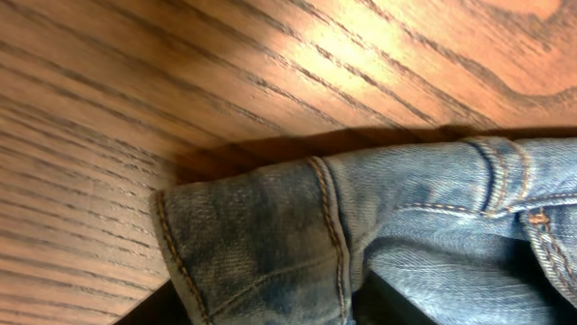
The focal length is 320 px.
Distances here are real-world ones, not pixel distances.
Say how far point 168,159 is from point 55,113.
roughly 2.7 centimeters

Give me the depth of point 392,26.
roughly 7.5 centimeters

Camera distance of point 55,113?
roughly 7.2 centimeters

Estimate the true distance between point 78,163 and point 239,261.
roughly 4.8 centimeters

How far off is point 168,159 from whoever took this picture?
roughly 8.1 centimeters

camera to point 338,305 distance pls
roughly 7.6 centimeters

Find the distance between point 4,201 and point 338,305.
roughly 8.9 centimeters

